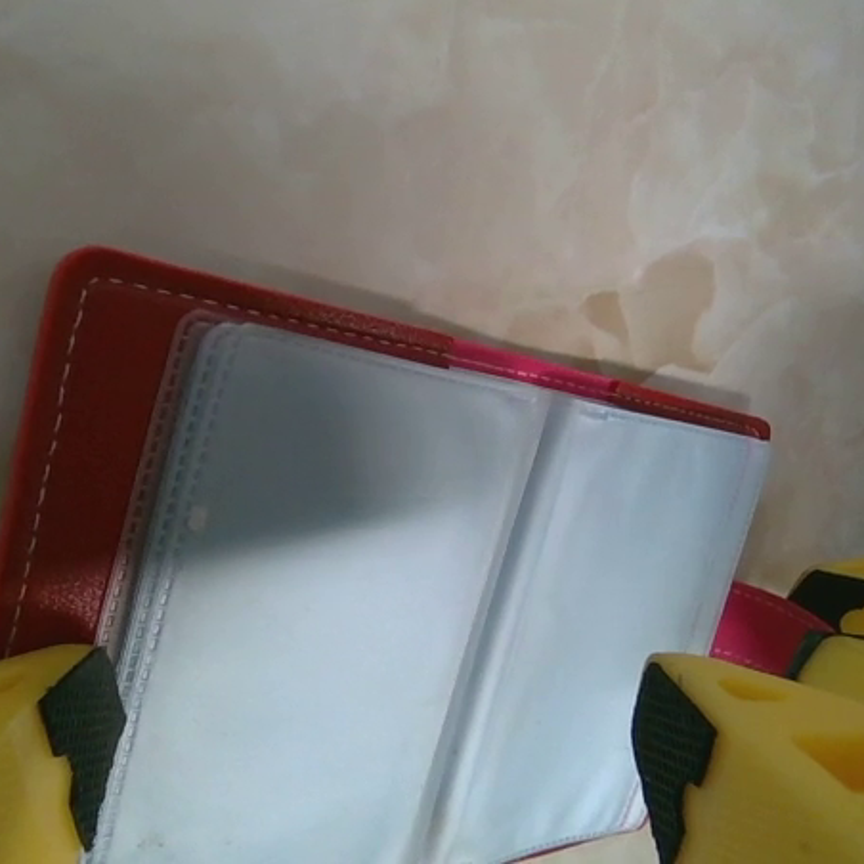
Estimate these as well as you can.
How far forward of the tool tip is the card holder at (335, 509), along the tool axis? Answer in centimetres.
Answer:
Roughly 2.0 cm.
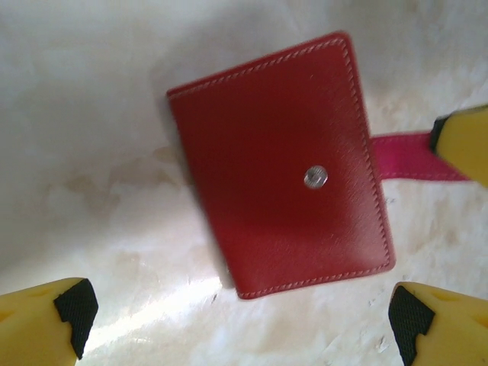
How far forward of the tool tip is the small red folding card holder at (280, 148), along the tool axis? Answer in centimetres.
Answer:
Roughly 4.9 cm.
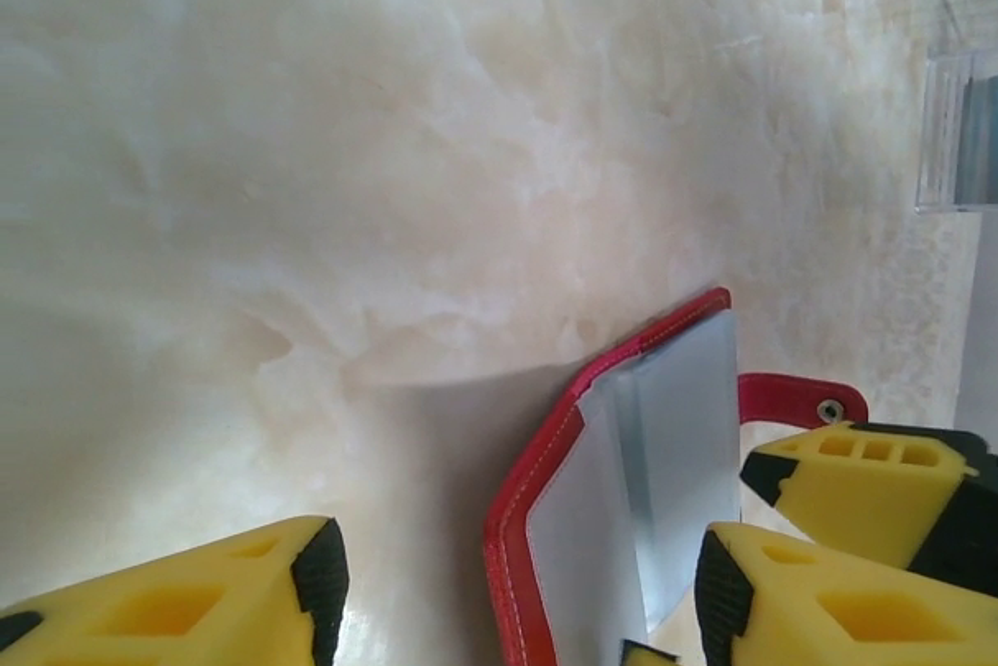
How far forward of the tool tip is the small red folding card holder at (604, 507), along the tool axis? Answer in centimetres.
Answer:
Roughly 6.7 cm.
